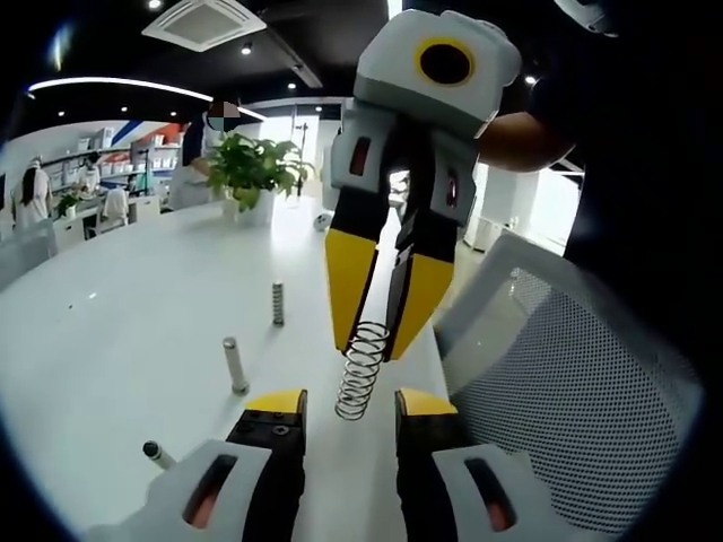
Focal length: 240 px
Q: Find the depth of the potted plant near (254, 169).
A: 641 millimeters
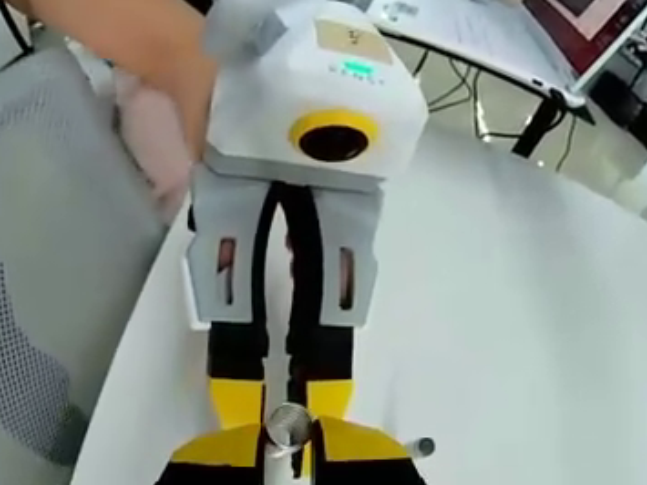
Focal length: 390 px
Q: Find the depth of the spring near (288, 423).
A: 118 millimeters
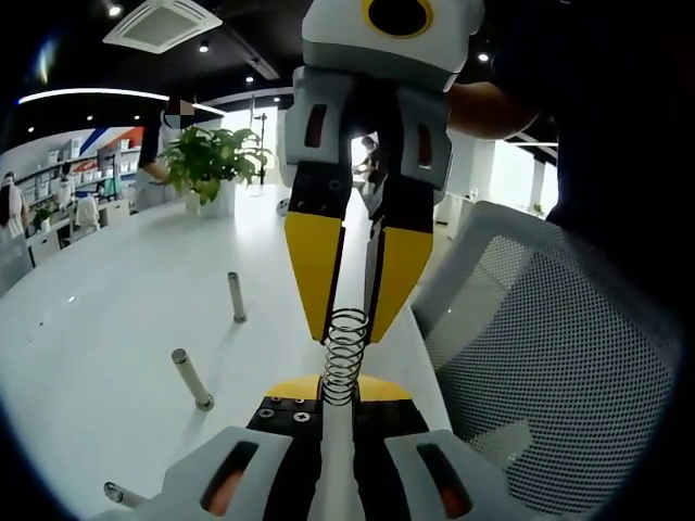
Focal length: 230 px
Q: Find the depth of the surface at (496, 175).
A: 3519 millimeters
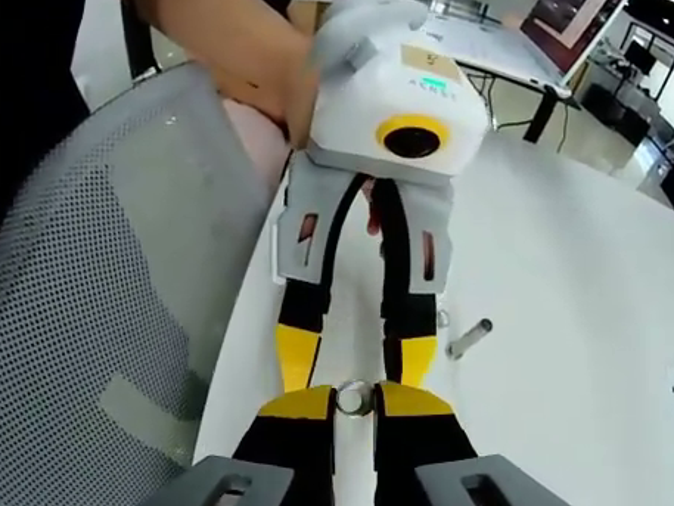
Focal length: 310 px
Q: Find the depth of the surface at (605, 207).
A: 422 millimeters
